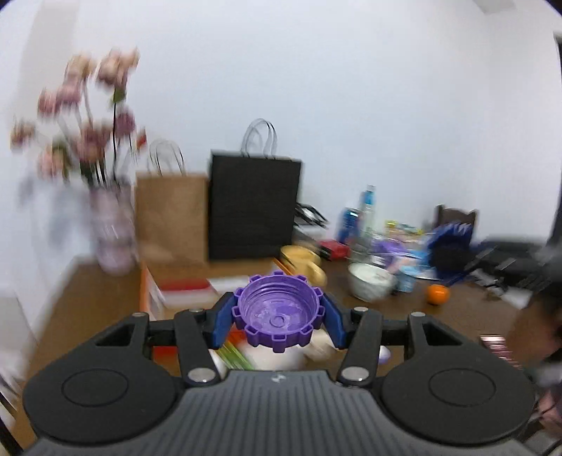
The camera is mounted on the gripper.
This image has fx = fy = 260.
Measure the width of the purple cap at (278, 310) from the image.
=> 4.6 centimetres
